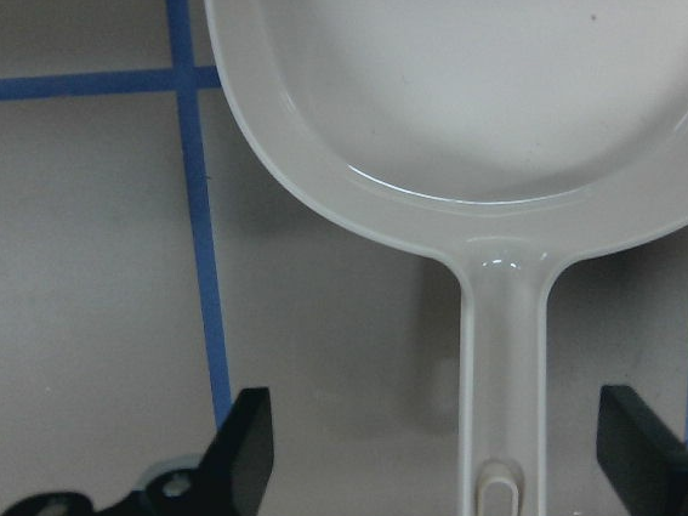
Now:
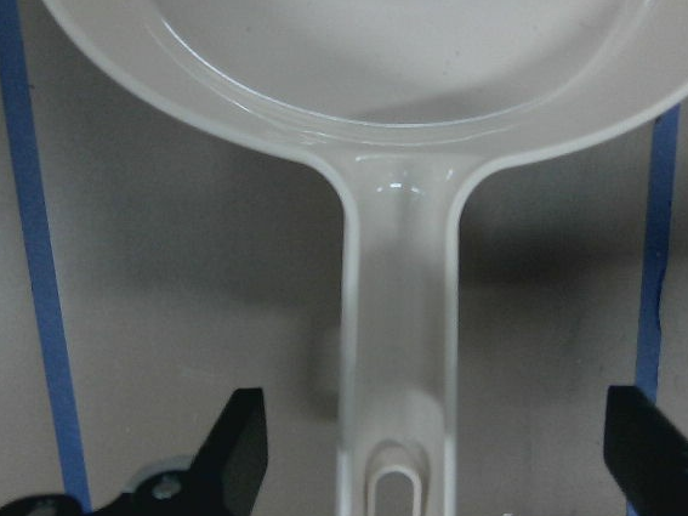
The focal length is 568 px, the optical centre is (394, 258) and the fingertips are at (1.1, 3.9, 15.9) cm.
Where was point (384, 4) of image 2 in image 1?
[478, 108]
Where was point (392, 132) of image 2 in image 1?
[488, 209]
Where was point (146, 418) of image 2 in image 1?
[286, 430]
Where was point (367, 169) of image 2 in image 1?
[475, 248]
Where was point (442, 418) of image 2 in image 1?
[535, 441]
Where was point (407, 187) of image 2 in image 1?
[506, 263]
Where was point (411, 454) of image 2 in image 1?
[510, 468]
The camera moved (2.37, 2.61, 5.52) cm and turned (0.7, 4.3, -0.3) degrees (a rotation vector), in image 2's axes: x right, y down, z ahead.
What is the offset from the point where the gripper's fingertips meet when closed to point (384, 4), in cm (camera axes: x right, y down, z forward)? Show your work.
Match in image 1: (478, 108)
Lens distortion: small
With the camera's turn undone = (478, 108) rotated by (-0.7, -4.3, 0.3) degrees = (435, 117)
Parallax in y = 117 - 4 = 113 px
Pixels from centre = 117 - 258 = -141 px
Depth = (focal length * move down - pixels from centre * move ahead) / parallax = (568 * 2.61 - (-141) * 5.52) / 113 = (1482.48 - (-778.32)) / 113 = 2260.8 / 113 = 20.0 cm
Right of the camera = (x - centre x) * depth / focal length = (384 - 394) * 20.0 / 568 = -0.4 cm
Down from the camera = (y - centre y) * depth / focal length = (4 - 258) * 20.0 / 568 = -8.9 cm
Offset = (right, down, depth) - fingertips = (-0.4, -8.9, 20.0) - (1.1, 3.9, 15.9) = (-1.5, -12.8, 4.1) cm
Between the fingers? no
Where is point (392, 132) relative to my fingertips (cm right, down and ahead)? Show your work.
Match in image 1: (488, 209)
Lens distortion: small
With the camera's turn undone = (488, 209) rotated by (-0.7, -4.3, 0.3) degrees = (445, 217)
Parallax in y = 217 - 132 = 85 px
Pixels from centre = 217 - 258 = -41 px
Depth = (focal length * move down - pixels from centre * move ahead) / parallax = (568 * 2.61 - (-41) * 5.52) / 85 = (1482.48 - (-226.32)) / 85 = 1708.8 / 85 = 20.1 cm
Right of the camera = (x - centre x) * depth / focal length = (392 - 394) * 20.1 / 568 = -0.1 cm
Down from the camera = (y - centre y) * depth / focal length = (132 - 258) * 20.1 / 568 = -4.5 cm
Offset = (right, down, depth) - fingertips = (-0.1, -4.5, 20.1) - (1.1, 3.9, 15.9) = (-1.2, -8.4, 4.2) cm
Between the fingers? no
